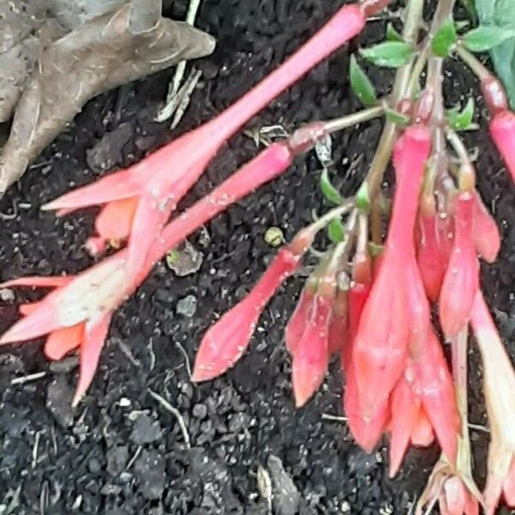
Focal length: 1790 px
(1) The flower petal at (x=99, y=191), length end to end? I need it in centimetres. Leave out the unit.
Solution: 1.6
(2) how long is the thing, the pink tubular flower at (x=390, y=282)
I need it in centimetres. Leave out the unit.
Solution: 4.3
